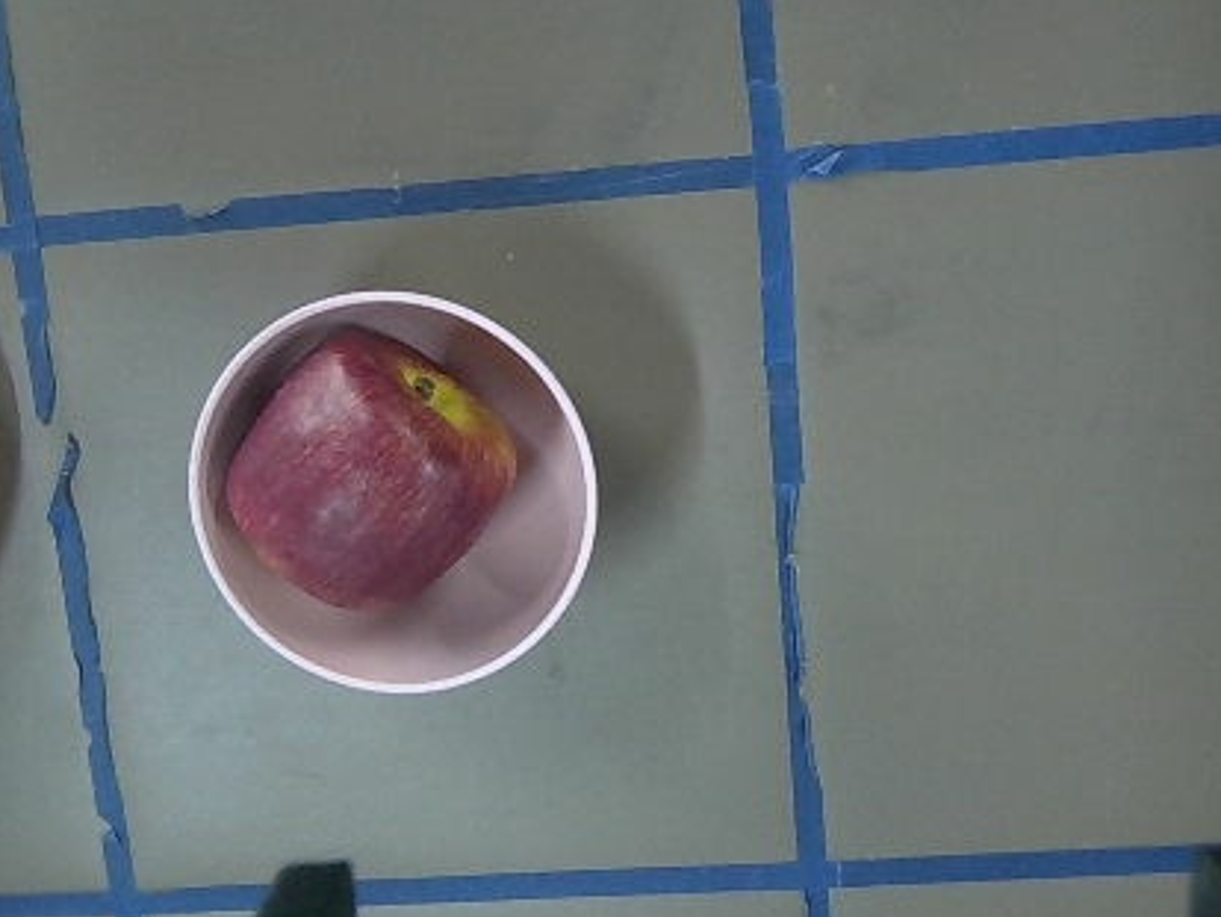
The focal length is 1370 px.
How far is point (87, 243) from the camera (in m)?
0.445
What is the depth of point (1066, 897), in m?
0.459
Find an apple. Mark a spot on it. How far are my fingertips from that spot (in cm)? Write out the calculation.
Where the fingertips would meet: at (765, 886), depth ≈ 16.0 cm
Apple: at (373, 470), depth ≈ 37.9 cm
Forward = object depth - fingertip depth = 37.9 - 16.0 = 21.9 cm
Right of the fingertips ≈ -9.2 cm
Down from the fingertips ≈ -3.7 cm
Straight-line distance = √(forward² + right² + down²) = √(21.9² + (-9.2)² + (-3.7)²) = 24.0 cm
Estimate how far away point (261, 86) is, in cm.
43.3
